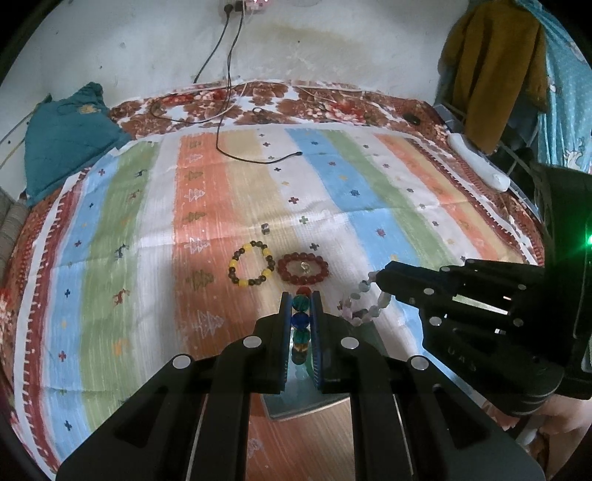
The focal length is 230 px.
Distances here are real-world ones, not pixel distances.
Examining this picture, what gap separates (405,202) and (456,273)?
1.403 ft

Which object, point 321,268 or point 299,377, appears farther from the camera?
point 321,268

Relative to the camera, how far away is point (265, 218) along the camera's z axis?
40.6 centimetres

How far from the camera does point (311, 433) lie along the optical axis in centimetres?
19.7

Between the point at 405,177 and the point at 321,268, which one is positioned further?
the point at 405,177

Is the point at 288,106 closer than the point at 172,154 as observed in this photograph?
No

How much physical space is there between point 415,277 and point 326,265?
22.3 cm

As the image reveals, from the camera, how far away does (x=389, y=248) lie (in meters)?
0.407

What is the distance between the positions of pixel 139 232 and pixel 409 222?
545 millimetres

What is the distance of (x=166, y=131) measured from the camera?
56.7 cm

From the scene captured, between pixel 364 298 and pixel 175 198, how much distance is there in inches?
15.39

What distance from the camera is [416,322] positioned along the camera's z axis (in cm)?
31.1

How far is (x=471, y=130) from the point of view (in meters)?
0.786

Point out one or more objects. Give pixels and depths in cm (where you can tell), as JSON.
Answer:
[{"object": "striped cloth", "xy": [207, 207], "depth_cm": 39.9}, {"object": "white power strip", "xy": [477, 161], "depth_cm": 76.7}, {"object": "black cable", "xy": [236, 158]}, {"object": "yellow-and-dark bead bracelet", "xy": [251, 267]}, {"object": "pale white-and-pink bead bracelet", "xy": [361, 303]}, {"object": "multicoloured bead bracelet", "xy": [300, 320]}]

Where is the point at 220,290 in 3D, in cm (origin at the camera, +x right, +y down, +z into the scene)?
(-11.2, 6.5, 30.2)

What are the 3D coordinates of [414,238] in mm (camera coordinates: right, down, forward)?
(242, -11, 437)

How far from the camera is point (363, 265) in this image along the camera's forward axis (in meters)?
0.372

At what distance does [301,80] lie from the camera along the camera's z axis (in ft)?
2.786
